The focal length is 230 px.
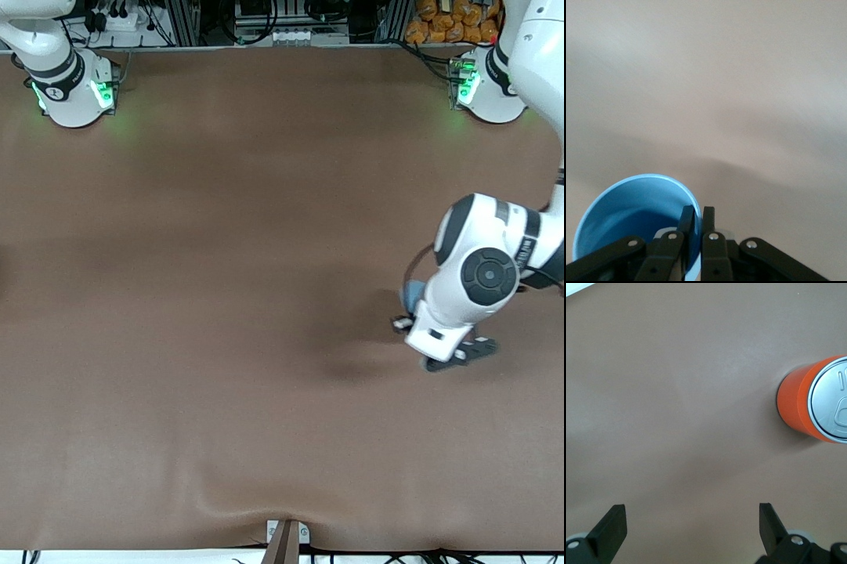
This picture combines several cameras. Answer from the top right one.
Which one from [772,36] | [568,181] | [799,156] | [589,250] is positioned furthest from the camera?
[568,181]

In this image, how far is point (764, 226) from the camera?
0.881ft

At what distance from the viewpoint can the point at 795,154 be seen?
0.812 feet

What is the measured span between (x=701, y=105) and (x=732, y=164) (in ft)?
0.24

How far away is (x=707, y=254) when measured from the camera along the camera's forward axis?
9.8cm

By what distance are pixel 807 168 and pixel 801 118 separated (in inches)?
2.23

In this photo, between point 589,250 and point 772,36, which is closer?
point 589,250

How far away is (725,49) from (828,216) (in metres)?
0.22

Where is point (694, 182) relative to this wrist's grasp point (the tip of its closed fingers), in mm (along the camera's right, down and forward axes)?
(-8, -16, 100)

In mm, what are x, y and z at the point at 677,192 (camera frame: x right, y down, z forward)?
(-21, 37, 162)

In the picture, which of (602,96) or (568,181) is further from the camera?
(568,181)

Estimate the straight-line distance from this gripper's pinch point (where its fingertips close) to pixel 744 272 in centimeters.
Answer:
6.1

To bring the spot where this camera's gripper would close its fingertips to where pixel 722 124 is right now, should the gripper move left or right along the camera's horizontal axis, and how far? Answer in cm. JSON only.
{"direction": "right", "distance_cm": 2.3}

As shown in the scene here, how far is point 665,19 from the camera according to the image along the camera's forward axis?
229 mm

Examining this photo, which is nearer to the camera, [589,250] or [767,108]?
[589,250]

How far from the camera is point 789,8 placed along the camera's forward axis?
218mm

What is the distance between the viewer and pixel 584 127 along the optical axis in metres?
0.26

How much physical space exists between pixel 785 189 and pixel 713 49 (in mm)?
173

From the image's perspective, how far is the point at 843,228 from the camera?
0.26m

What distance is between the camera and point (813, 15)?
0.714 ft

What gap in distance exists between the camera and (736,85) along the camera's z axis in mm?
237

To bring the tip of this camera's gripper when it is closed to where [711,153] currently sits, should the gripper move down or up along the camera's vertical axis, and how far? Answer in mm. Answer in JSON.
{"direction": "up", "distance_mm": 50}

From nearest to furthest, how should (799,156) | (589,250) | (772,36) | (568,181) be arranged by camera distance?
(589,250), (772,36), (799,156), (568,181)

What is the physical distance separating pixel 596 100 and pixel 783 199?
0.783 feet

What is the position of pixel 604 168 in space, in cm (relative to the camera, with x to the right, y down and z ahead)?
(-11.9, 3.3, 26.8)

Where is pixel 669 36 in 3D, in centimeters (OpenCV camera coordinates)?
(-3.7, -10.6, 23.2)

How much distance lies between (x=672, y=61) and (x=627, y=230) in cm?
16.6
